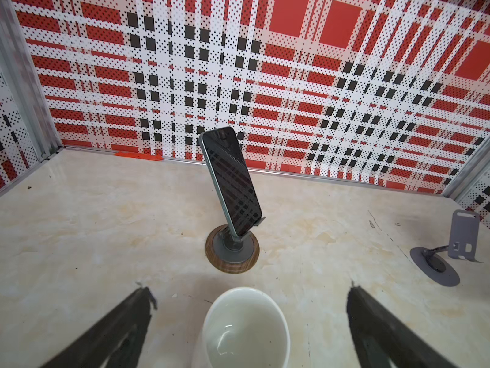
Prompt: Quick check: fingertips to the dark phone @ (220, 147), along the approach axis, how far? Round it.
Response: 22 cm

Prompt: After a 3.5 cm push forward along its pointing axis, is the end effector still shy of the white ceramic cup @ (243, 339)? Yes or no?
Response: yes

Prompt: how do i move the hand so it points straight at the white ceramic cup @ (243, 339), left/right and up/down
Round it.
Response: left by 0 cm, then down by 18 cm

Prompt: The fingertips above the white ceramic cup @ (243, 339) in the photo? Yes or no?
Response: yes

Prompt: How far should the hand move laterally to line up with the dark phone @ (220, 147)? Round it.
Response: left by 4 cm

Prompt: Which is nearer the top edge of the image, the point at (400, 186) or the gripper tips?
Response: the point at (400, 186)

